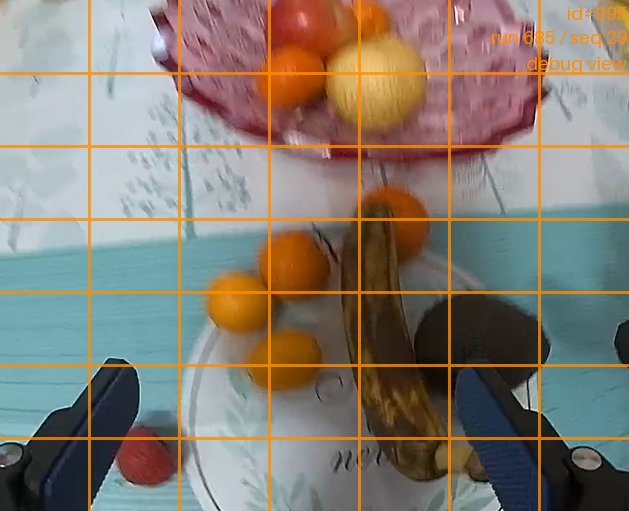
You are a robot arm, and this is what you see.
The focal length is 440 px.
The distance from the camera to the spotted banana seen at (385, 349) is 208 mm.
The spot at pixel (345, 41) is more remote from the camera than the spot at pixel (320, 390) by 58 mm.
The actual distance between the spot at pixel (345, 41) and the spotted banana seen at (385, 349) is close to 212 mm.
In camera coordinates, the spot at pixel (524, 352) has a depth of 203 mm.
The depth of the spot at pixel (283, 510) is 200 mm.
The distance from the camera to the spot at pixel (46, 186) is 268 mm.
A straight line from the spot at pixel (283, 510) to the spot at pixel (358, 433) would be 58 mm long.
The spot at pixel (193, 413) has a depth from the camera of 218 mm.
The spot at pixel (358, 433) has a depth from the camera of 221 mm.
